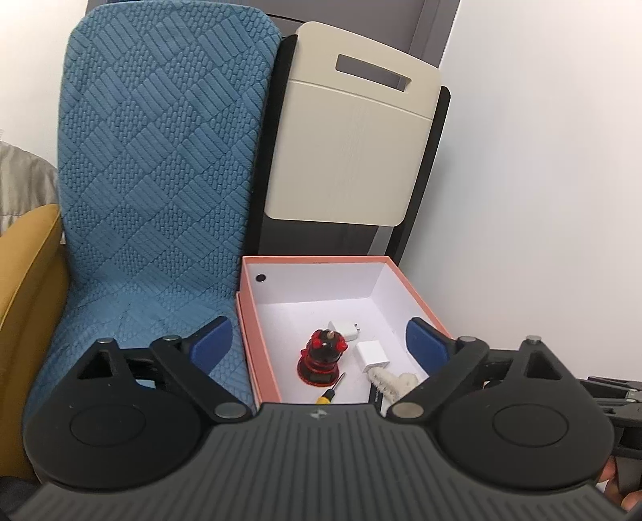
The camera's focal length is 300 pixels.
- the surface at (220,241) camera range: 0.492 metres
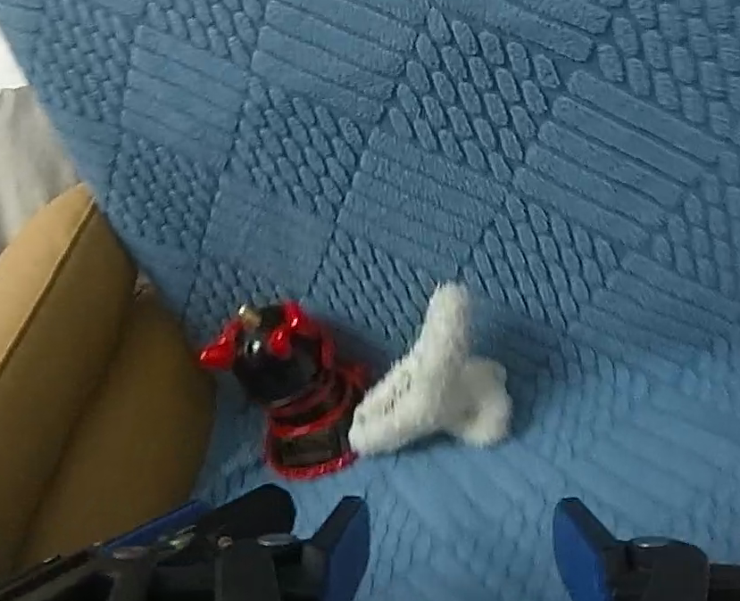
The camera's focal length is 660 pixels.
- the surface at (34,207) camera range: 0.512 metres
